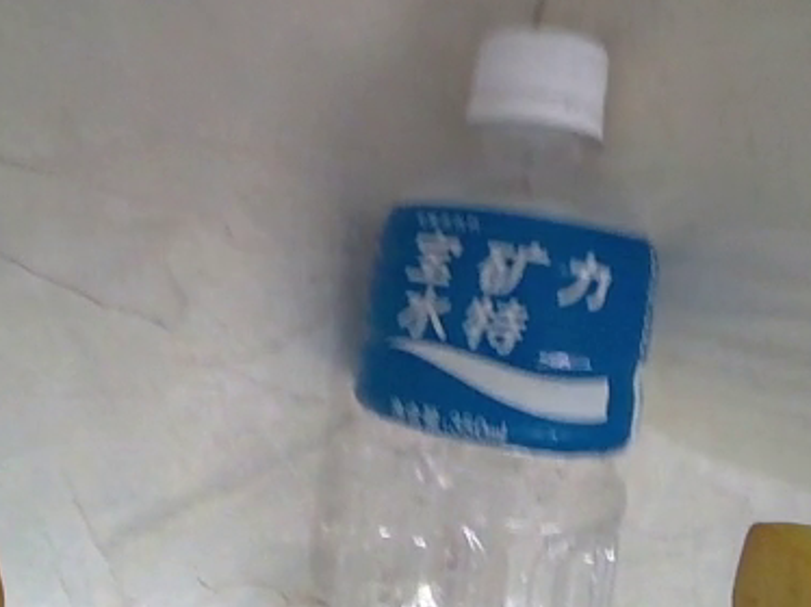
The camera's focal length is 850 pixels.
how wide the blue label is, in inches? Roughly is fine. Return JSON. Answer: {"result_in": 2}
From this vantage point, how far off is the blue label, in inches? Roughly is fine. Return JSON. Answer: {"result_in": 6}
